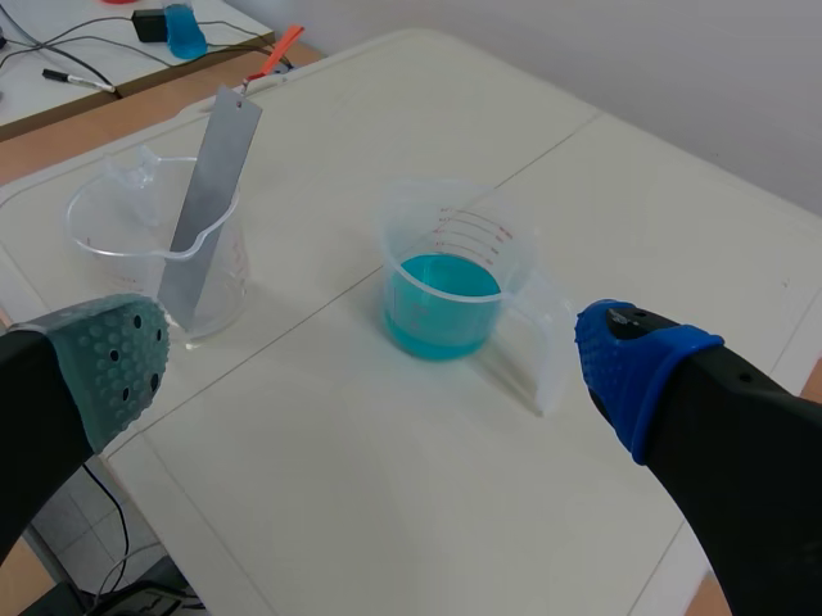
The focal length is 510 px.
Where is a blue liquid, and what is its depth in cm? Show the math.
Location: (186, 41)
Edges: (167, 36), (199, 26)
Span in the image = sqrt((199 - 167)^2 + (36 - 26)^2) = 34 px
True span ≈ 6.1 cm
Distance from the camera = focal length * true span / span in the image = 510 * 6.1 / 34 = 91.5 cm
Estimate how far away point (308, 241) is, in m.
0.394
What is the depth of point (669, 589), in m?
0.260
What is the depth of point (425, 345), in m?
0.319
